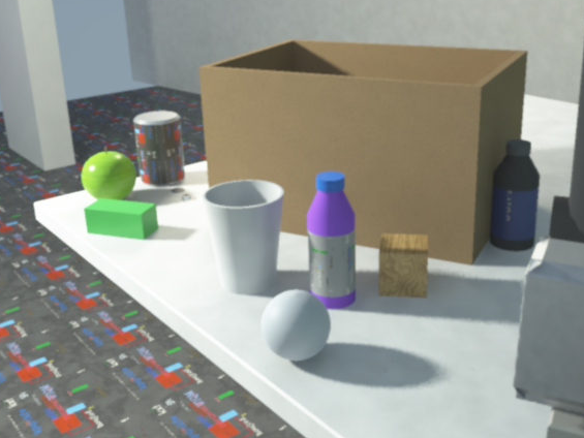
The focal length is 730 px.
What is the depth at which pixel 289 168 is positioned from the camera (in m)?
0.961

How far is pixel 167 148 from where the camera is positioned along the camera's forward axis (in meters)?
1.174

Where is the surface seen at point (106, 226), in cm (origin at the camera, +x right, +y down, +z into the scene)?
(-25.3, 1.0, 101.0)

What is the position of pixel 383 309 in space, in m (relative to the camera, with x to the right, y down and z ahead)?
(0.100, 0.098, 0.796)

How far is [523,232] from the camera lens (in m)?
0.909

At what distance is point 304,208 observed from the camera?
3.191 ft

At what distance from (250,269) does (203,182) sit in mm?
416

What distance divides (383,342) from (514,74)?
1.422ft

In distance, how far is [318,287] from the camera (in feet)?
2.614

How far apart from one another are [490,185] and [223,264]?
35.2 centimetres

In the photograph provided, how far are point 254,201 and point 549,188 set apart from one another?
0.510m

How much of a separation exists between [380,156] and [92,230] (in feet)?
1.365

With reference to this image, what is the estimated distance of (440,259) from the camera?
2.963ft

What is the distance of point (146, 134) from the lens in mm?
1162

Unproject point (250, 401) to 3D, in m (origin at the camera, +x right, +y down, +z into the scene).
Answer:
(-0.109, 0.482, 1.960)

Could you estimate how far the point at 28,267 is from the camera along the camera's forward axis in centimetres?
278.8

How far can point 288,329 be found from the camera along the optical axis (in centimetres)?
67.6

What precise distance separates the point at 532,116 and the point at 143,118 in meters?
0.833
